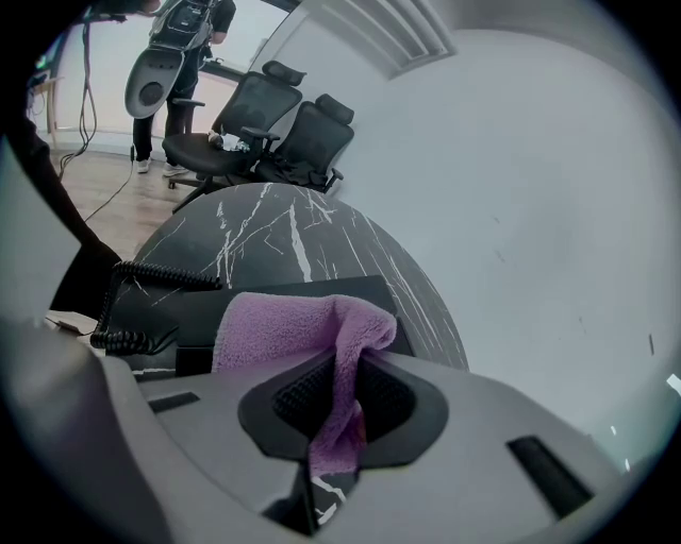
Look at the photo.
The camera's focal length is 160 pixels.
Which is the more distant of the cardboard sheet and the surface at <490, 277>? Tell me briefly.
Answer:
I can't find the cardboard sheet in this picture.
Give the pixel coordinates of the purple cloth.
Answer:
<286, 328>
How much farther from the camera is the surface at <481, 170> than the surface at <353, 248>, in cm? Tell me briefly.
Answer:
The surface at <481, 170> is farther by 11.5 cm.
